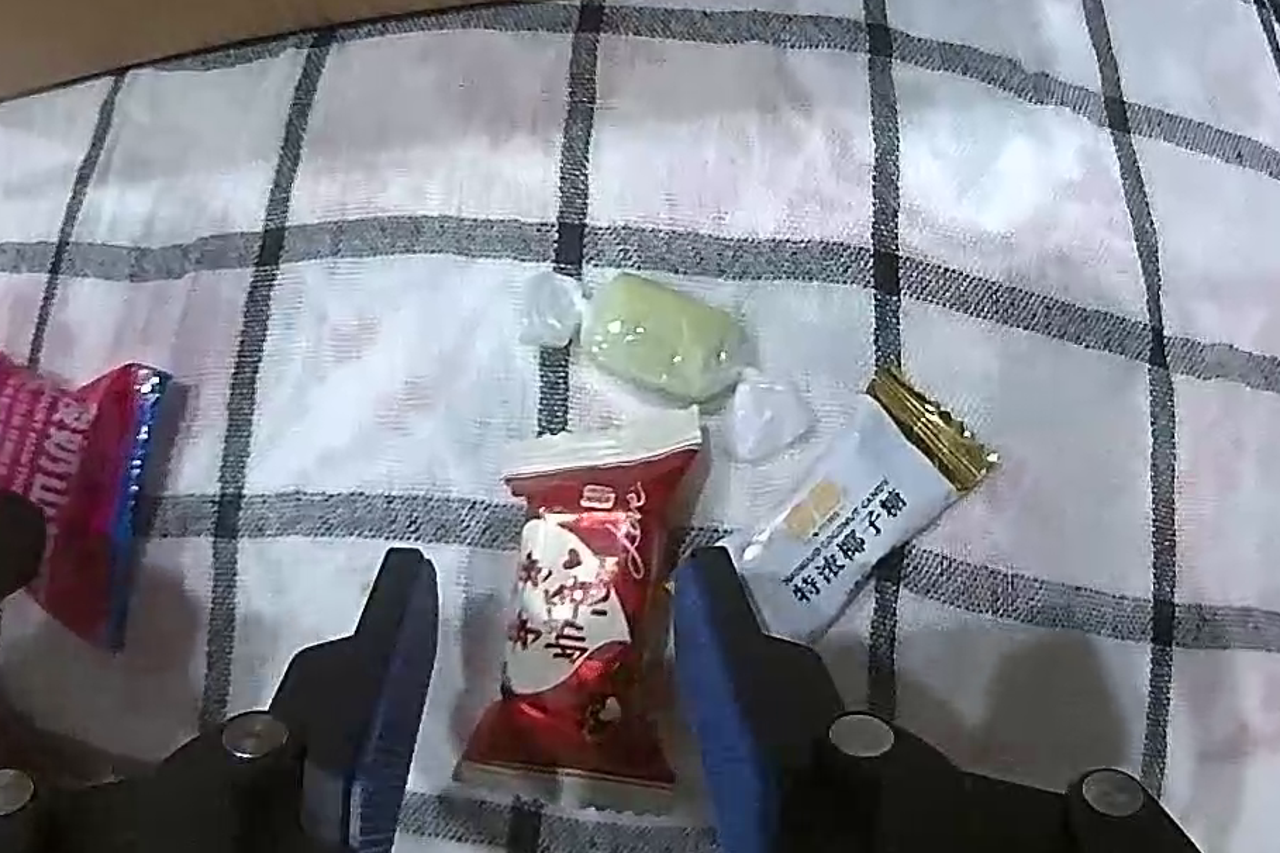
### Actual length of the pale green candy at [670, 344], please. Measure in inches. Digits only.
1.1

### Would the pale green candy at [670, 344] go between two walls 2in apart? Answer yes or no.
yes

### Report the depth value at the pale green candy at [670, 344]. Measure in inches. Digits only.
5.7

